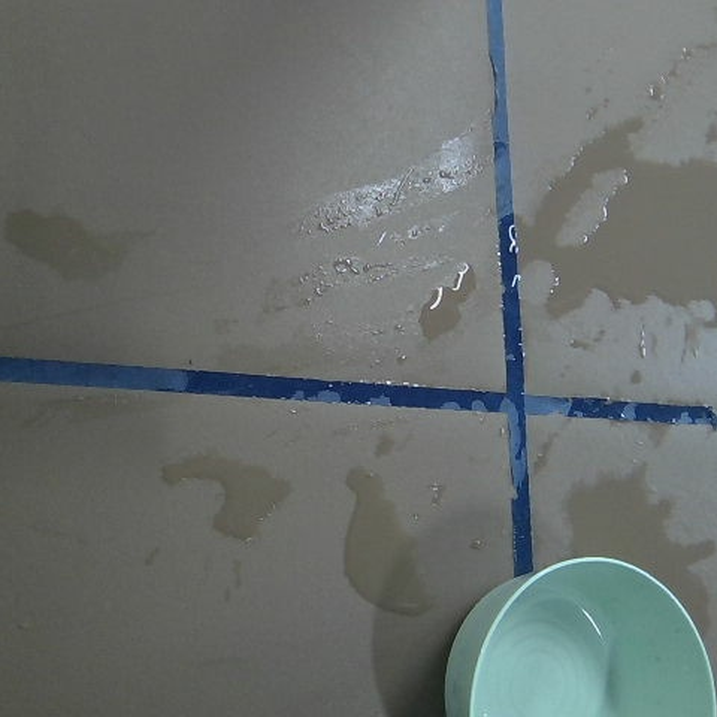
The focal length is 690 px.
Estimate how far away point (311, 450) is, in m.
0.307
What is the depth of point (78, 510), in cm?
27.2
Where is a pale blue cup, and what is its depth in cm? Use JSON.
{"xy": [580, 638], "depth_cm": 32.3}
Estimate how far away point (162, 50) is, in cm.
32.1
